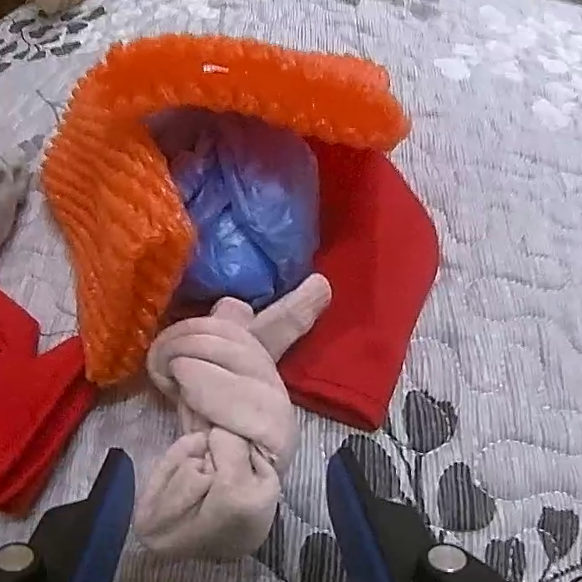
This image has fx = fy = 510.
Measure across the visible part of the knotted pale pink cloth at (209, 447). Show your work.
True span ~ 7.3 cm
Opposite edges: (184, 558), (244, 303)
Span in the image = sqrt((244 - 184)**2 + (558 - 303)**2) = 262 px
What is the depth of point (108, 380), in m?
0.155
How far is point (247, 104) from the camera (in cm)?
12.8
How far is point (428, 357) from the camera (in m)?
0.163
